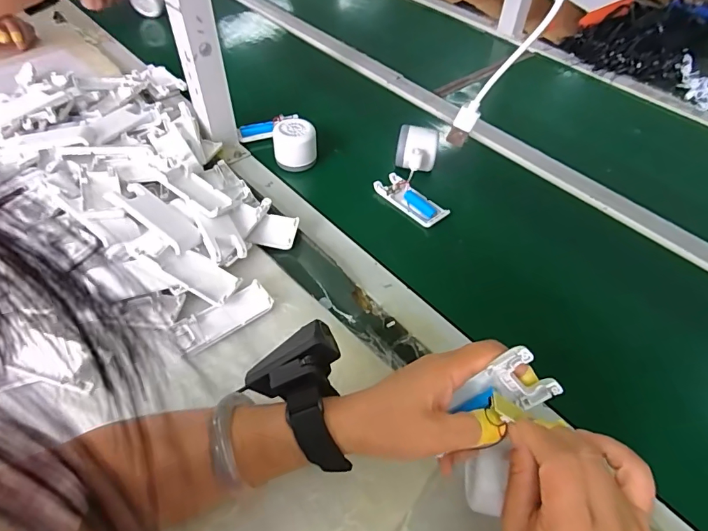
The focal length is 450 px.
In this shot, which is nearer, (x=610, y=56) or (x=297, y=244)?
(x=297, y=244)

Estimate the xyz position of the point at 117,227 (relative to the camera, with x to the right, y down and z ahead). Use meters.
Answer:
(-0.250, -0.040, 0.474)

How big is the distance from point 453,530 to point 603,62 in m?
0.899

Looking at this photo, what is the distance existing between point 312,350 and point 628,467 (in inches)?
8.35

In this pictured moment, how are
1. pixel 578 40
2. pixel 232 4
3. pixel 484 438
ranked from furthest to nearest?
pixel 232 4
pixel 578 40
pixel 484 438

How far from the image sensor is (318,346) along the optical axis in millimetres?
324

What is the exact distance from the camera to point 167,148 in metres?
0.567

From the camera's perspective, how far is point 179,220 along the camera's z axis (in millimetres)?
490

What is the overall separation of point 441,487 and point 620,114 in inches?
27.73

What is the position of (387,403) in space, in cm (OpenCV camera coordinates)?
(2.2, 9.0, 29.3)

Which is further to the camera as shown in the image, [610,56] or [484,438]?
[610,56]

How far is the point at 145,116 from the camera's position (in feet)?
2.061

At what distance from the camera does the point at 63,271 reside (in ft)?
1.479

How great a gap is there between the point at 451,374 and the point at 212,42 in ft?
1.599

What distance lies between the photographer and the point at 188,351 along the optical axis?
0.436 m

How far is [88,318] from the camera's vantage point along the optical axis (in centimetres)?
43.7

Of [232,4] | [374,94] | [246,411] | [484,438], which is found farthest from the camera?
[232,4]

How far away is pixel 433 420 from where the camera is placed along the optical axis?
11.02 inches

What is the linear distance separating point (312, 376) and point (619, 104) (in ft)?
2.536

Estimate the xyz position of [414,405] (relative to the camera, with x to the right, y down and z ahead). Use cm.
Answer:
(3.9, 9.0, 28.7)

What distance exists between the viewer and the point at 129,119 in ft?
2.071

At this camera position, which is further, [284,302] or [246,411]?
[284,302]

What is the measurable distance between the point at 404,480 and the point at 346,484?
0.047 m
